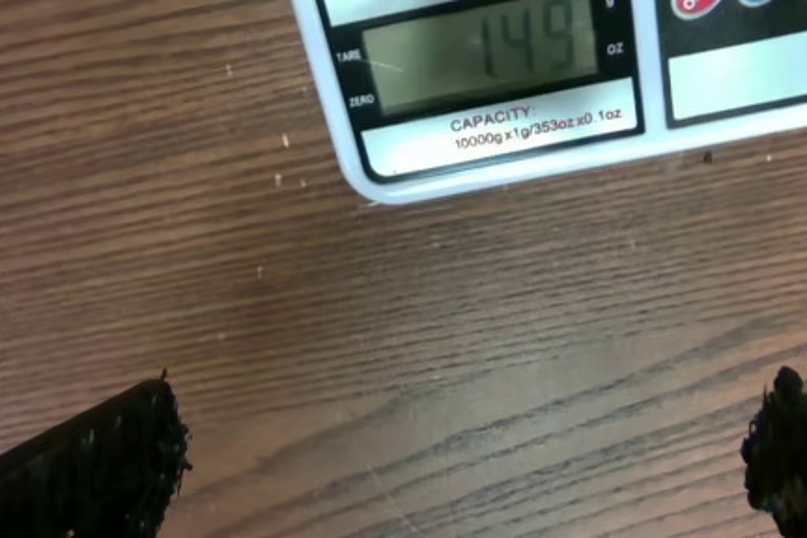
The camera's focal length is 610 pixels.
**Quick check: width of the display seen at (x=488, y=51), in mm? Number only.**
19

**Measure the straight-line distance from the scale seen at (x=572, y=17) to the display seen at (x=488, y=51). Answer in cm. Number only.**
2.0

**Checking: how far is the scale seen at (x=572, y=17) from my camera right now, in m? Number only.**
0.136

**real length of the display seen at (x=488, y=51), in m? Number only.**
0.052

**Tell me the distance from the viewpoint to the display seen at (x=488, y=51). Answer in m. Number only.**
0.139

